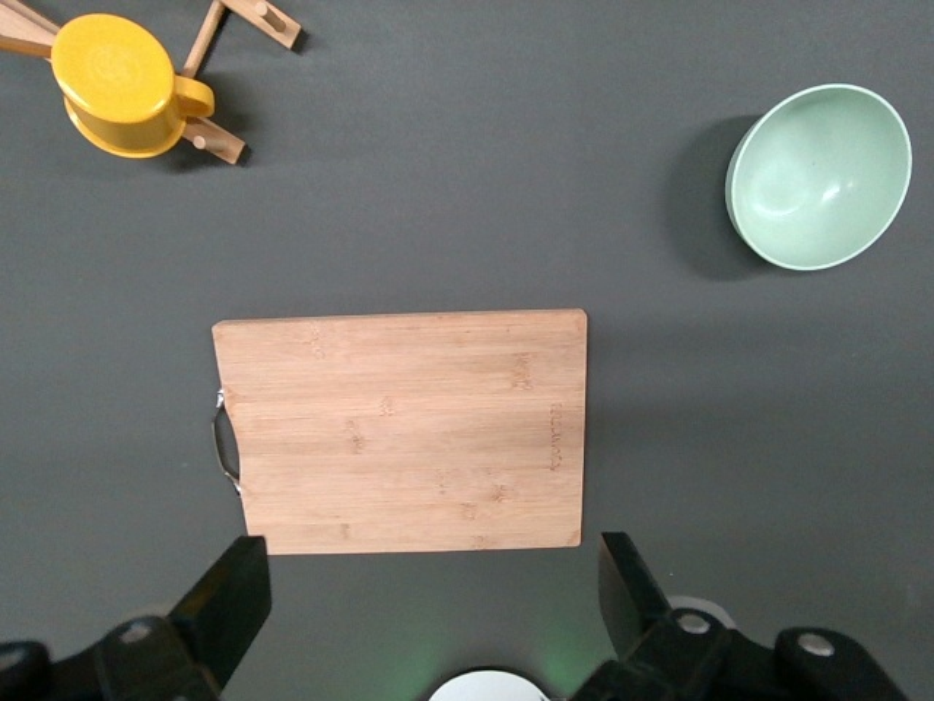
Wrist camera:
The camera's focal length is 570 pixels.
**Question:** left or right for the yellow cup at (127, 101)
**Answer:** Left, judging by the image.

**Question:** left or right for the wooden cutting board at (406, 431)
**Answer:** Left, judging by the image.

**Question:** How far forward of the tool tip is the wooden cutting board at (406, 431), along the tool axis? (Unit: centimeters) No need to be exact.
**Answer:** 36 centimeters.

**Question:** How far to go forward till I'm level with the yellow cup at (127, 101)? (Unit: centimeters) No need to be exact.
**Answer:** Roughly 21 centimeters.

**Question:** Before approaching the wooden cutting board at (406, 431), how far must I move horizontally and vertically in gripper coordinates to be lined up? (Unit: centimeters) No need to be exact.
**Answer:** It's 5 centimeters to the left and 4 centimeters down.

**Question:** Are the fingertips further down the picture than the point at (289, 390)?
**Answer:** Yes.

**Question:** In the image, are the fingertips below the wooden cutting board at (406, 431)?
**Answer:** Yes.

